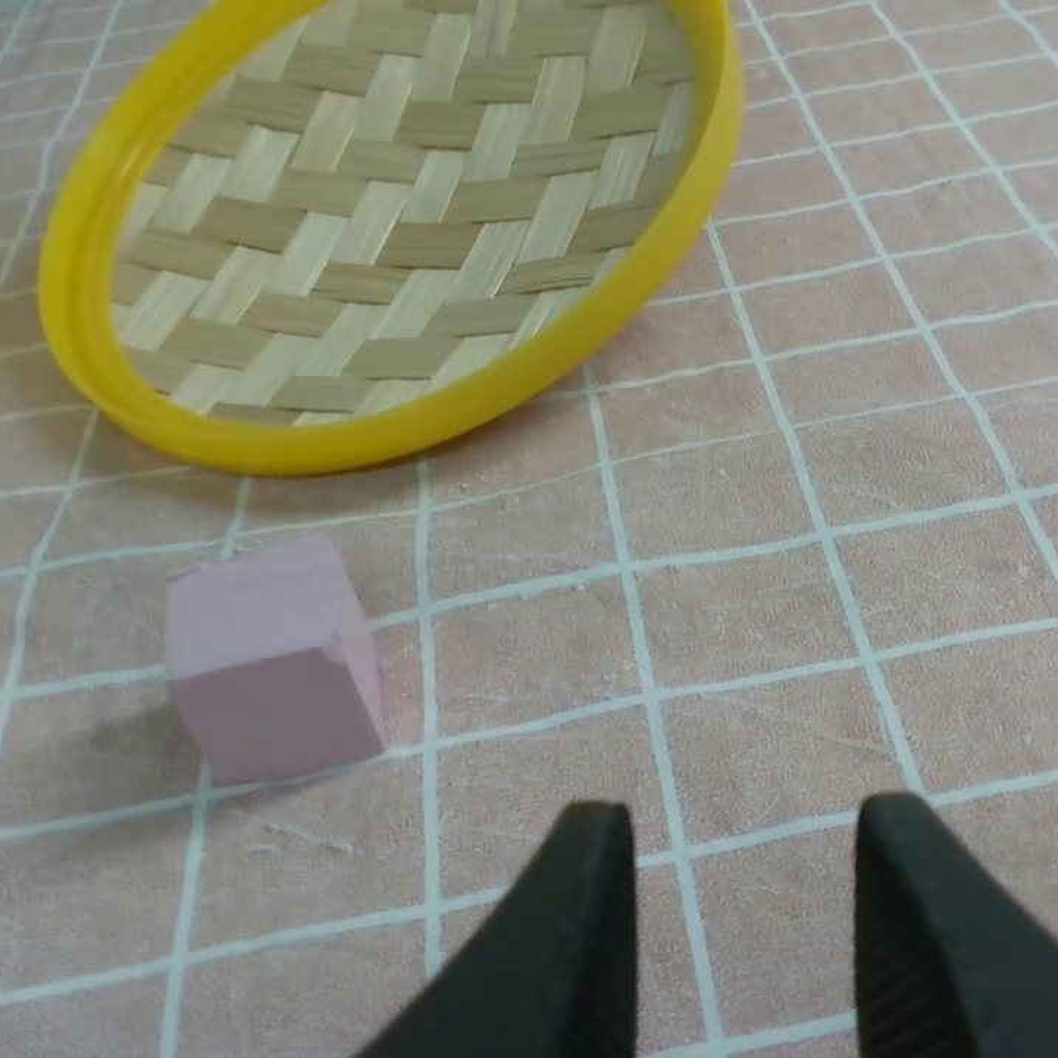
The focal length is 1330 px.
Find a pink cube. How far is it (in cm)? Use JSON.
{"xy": [271, 663], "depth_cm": 26.1}
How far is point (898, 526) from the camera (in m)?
0.319
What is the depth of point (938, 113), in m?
0.477
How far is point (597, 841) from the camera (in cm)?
10.5
